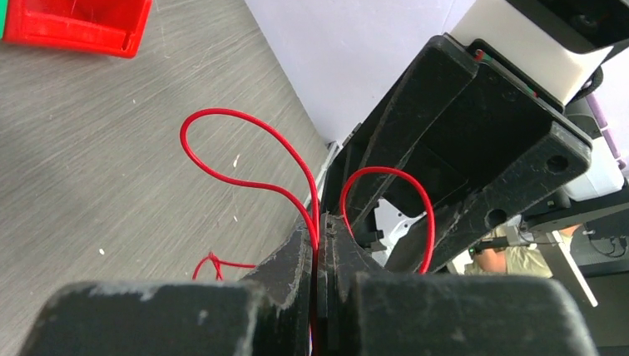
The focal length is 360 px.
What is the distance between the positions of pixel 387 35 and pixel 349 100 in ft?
0.518

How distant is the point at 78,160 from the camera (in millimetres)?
347

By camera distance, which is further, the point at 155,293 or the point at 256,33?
the point at 256,33

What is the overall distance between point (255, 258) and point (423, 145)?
39.3cm

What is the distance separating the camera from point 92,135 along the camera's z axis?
365 millimetres

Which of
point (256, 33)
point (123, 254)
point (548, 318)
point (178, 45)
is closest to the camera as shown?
point (548, 318)

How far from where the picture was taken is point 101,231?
347 mm

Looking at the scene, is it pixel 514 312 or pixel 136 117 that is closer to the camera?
pixel 514 312

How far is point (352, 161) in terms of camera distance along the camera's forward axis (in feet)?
0.609

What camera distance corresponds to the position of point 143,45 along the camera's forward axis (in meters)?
0.449

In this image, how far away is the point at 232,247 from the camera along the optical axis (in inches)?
19.08

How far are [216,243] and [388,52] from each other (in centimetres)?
50.2

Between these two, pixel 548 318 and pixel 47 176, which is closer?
pixel 548 318

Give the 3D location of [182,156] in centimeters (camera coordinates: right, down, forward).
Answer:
(-16.4, -2.7, 45.5)

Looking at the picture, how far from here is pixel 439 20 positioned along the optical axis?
66.0 centimetres

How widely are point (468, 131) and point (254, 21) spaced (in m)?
0.637

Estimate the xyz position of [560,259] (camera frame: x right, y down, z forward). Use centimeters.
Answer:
(67.9, 22.4, 96.1)

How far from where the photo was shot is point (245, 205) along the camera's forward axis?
529mm

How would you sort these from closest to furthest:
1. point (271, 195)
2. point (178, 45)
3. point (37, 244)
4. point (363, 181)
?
1. point (363, 181)
2. point (37, 244)
3. point (178, 45)
4. point (271, 195)

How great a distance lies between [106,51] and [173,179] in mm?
152

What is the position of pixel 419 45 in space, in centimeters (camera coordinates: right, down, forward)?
(20.7, -26.1, 69.3)

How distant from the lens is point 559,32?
0.435 ft

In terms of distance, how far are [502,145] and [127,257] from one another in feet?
1.149
